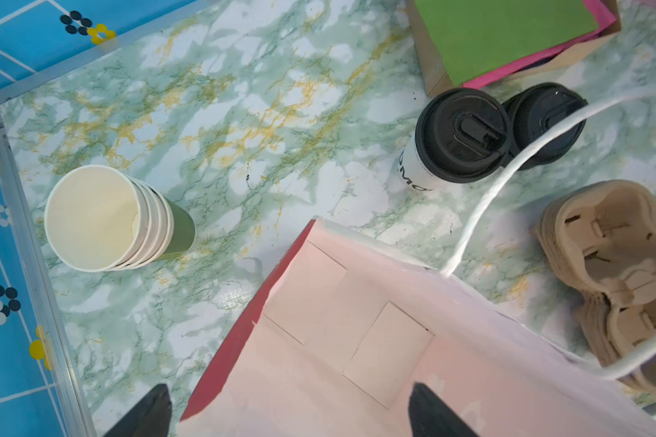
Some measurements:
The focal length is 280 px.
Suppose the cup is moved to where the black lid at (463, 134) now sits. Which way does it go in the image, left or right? right
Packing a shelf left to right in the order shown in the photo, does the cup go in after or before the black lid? before
